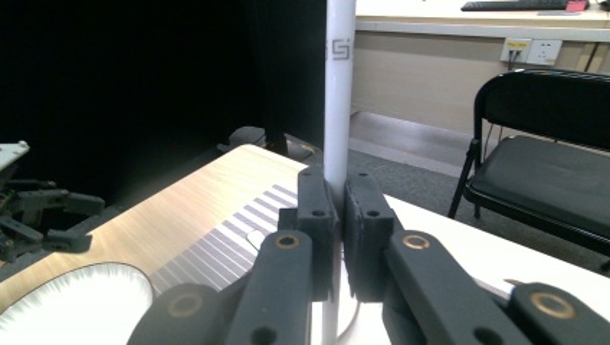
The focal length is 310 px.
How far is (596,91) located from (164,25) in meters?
1.407

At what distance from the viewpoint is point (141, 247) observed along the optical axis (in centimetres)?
46.3

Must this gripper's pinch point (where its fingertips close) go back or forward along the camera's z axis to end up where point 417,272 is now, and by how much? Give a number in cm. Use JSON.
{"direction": "back", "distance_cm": 5.2}

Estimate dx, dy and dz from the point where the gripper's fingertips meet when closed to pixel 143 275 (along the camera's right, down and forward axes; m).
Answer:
(-0.199, 0.117, 0.255)

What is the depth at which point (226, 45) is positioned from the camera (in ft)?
5.064

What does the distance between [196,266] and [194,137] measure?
51.50 inches

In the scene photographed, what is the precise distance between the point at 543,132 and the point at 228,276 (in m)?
0.756

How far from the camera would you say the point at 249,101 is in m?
1.803

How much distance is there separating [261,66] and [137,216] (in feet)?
3.968

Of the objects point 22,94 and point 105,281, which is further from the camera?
point 22,94

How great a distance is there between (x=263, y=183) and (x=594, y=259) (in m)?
1.242

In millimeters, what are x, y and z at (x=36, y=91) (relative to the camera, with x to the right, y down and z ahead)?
(-916, -275, 1062)

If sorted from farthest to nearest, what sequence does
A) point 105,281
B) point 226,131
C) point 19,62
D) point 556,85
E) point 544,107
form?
point 226,131
point 19,62
point 544,107
point 556,85
point 105,281

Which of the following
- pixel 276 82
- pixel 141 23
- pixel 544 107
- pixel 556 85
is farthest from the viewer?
pixel 276 82

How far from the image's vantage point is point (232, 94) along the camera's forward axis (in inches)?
66.65

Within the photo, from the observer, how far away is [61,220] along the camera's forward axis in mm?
1316

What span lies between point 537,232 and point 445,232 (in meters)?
1.068

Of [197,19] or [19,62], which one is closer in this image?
[19,62]

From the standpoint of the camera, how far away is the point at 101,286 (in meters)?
0.382

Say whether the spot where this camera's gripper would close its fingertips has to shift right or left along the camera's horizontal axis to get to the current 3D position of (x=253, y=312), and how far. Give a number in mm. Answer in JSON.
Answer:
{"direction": "left", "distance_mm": 17}

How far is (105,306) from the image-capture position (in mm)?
369

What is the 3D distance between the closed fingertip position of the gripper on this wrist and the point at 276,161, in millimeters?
517

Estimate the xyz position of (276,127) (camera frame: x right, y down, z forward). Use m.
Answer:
(-0.154, -0.250, 1.771)

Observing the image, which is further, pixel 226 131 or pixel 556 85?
pixel 226 131

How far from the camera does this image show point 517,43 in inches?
44.61

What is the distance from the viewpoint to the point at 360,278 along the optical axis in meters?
0.080

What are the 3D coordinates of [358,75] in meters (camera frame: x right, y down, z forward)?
(0.291, -0.510, 1.657)
